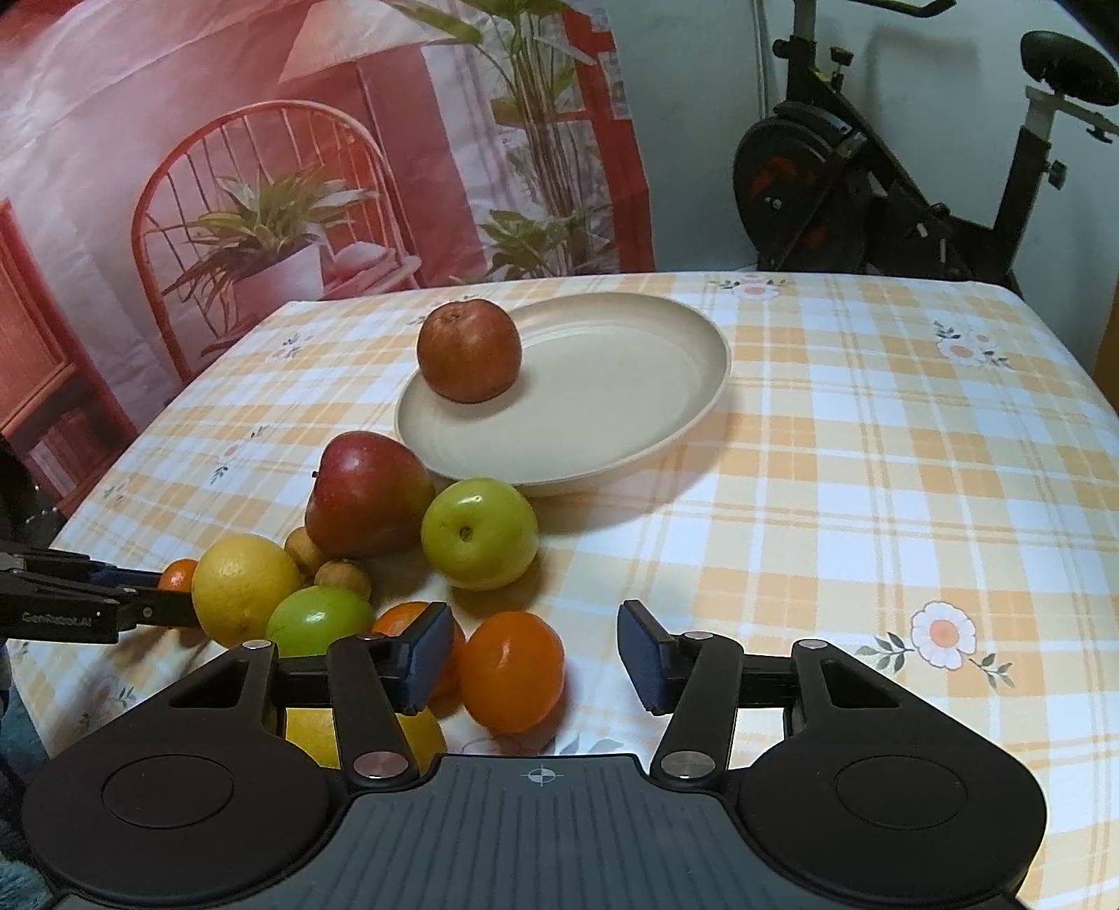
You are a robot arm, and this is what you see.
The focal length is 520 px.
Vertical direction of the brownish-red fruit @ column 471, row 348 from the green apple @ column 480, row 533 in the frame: up
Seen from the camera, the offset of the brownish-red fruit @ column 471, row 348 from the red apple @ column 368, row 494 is 3.3 cm to the right, 8.4 cm up and 8.2 cm forward.
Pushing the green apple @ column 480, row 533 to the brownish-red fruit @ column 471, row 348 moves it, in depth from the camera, farther
